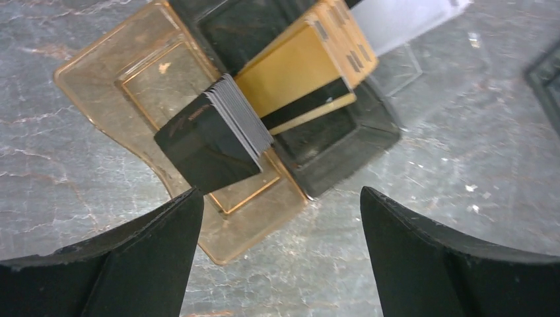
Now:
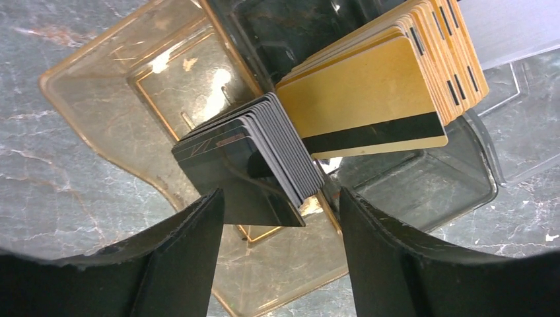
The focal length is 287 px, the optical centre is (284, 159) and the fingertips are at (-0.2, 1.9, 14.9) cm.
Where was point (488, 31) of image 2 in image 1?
[378, 24]
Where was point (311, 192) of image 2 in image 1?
[264, 148]
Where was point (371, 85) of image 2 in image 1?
[296, 65]
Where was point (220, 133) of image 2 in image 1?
[191, 109]
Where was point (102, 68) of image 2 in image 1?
[97, 69]
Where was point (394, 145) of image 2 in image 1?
[321, 109]
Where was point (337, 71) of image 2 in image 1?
[273, 59]
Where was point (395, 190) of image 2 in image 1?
[339, 156]
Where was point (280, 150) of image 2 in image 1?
[236, 114]
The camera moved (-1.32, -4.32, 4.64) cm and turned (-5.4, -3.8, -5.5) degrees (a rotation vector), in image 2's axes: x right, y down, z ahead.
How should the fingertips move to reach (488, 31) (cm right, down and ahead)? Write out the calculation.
Match in image 1: (378, 24)
Lens distortion: small
Without the rotation = (378, 24) rotated by (5.4, 3.8, 5.5) degrees = (420, -3)
Parallax in x = 420 - 488 = -68 px
Pixels from centre = 420 - 284 = 136 px
Depth = (focal length × move right - pixels from centre × move ahead) / parallax = (287 × (-1.32) - 136 × 4.64) / (-68) = (-378.84 - 631.04) / (-68) = -1009.88 / (-68) = 14.9 cm
Right of the camera ≈ 10.8 cm
Down from the camera ≈ -6.8 cm
Offset = (right, down, depth) - fingertips = (10.8, -6.8, 14.9) - (-0.2, 1.9, 14.9) = (11.0, -8.7, 0.0) cm
Would closing now pinch that exact spot? no
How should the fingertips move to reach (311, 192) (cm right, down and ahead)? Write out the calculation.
Match in image 1: (264, 148)
Lens distortion: small
Without the rotation = (264, 148) rotated by (5.4, 3.8, 5.5) degrees = (285, 120)
Parallax in y = 120 - 192 = -72 px
Pixels from centre = 120 - 159 = -39 px
Depth = (focal length × move down - pixels from centre × move ahead) / parallax = (287 × (-4.32) - (-39) × 4.64) / (-72) = (-1239.84 - (-180.96)) / (-72) = -1058.88 / (-72) = 14.7 cm
Right of the camera = (x - centre x) × depth / focal length = (311 - 284) × 14.7 / 287 = 1.4 cm
Down from the camera = (y - centre y) × depth / focal length = (192 - 159) × 14.7 / 287 = 1.7 cm
Offset = (right, down, depth) - fingertips = (1.4, 1.7, 14.7) - (-0.2, 1.9, 14.9) = (1.6, -0.2, -0.2) cm
Would closing now pinch that exact spot? yes
